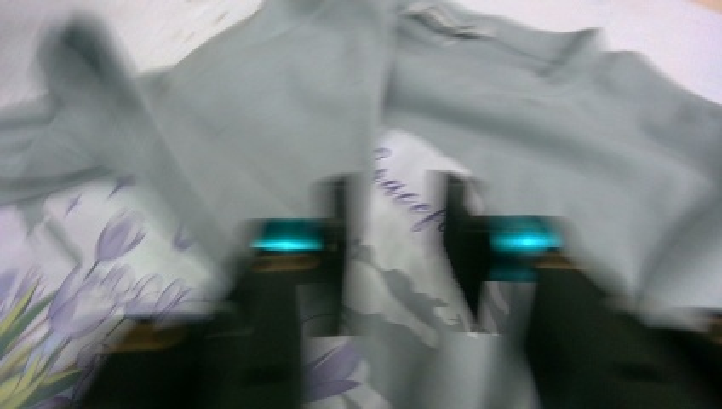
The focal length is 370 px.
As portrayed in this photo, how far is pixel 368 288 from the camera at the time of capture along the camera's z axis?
15.6 centimetres

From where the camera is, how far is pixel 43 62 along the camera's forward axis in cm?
21.5

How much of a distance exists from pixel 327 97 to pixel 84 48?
153mm

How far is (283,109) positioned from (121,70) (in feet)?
0.330

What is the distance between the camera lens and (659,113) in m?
0.208

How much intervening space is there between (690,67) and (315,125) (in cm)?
23.2

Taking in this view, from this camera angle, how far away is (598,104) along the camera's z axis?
0.210 m

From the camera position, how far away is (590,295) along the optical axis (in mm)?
62

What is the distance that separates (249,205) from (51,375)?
0.316 feet

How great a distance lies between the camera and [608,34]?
23.9cm

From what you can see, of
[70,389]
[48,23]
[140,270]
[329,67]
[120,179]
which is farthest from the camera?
[48,23]

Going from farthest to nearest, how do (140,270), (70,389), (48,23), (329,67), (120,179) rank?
(48,23) → (329,67) → (120,179) → (140,270) → (70,389)

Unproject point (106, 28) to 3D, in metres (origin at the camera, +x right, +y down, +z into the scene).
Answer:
(-0.160, -0.111, 0.231)

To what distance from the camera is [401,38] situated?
0.233m

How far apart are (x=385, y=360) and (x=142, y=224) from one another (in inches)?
4.84

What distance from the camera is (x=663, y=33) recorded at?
9.48 inches

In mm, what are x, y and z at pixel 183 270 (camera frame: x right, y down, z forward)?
(-76, 28, 157)

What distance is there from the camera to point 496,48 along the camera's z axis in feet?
0.755

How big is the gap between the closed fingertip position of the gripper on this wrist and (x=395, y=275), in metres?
0.053

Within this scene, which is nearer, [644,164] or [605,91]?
[644,164]

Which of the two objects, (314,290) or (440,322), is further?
(440,322)

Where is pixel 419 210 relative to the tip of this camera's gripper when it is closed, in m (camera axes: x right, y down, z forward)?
(0.019, -0.004, 0.062)

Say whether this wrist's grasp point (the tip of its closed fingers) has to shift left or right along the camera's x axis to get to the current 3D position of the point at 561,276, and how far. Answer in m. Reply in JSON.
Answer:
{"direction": "right", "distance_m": 0.027}

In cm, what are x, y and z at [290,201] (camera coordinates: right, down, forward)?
(-3.3, -0.1, 17.5)

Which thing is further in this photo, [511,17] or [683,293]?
[511,17]

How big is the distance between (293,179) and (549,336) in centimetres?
14.0

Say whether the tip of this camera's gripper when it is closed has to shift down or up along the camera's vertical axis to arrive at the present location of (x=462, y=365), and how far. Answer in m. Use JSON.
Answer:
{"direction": "down", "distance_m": 0.056}
